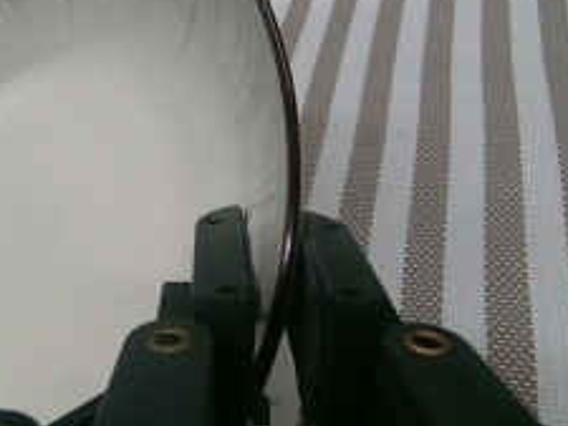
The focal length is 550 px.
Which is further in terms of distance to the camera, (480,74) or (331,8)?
(331,8)

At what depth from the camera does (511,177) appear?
186 millimetres

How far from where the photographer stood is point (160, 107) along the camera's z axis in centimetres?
14.3

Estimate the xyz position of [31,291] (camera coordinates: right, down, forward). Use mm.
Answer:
(-78, 24, 160)

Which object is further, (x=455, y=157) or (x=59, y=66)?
(x=455, y=157)

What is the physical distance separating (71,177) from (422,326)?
0.122 meters

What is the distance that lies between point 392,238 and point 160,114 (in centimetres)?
8.1

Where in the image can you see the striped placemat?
[470,132]

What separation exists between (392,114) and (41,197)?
13.1cm

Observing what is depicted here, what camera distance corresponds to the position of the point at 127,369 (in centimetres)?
6.2

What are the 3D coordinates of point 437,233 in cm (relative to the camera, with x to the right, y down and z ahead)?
(4.7, 0.6, 17.4)

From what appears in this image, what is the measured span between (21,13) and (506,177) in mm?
160

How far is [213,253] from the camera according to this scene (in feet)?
0.293

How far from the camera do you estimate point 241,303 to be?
7.6cm

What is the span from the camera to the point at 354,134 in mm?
211

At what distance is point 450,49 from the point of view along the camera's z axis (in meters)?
0.240

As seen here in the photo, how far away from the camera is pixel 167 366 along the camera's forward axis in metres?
0.063

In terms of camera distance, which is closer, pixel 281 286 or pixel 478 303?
pixel 281 286
